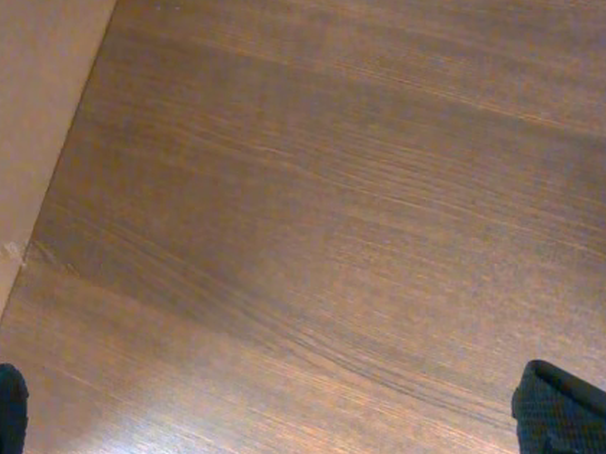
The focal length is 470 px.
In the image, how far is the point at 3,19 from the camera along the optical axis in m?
0.40

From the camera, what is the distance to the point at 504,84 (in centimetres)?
43.5

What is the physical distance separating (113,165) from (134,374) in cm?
22.0

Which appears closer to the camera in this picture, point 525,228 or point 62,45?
point 525,228

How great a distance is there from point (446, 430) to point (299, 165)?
274mm

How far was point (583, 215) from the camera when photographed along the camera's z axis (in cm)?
40.8

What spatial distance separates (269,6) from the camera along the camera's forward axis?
0.49m

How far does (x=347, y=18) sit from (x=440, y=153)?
0.556 ft

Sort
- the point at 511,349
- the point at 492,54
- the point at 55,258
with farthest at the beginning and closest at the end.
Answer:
the point at 55,258
the point at 492,54
the point at 511,349

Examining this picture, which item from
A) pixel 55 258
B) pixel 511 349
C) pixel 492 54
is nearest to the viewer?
pixel 511 349

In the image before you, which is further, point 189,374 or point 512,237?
point 189,374

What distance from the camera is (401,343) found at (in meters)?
0.42

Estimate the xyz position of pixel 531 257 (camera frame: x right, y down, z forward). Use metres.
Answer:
(0.198, 0.026, 0.411)

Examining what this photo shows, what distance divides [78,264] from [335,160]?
0.29m

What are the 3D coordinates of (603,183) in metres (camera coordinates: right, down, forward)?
(0.259, -0.037, 0.409)

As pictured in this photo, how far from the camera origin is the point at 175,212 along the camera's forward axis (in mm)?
478

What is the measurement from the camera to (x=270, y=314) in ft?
1.46

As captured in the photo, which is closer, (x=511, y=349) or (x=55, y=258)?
(x=511, y=349)

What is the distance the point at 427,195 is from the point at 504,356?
0.507 feet

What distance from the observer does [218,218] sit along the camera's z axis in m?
0.47

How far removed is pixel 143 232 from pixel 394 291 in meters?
0.26

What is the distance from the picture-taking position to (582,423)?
0.08 metres

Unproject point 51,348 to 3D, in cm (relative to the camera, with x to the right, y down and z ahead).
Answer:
(-26.6, 12.8, 48.4)
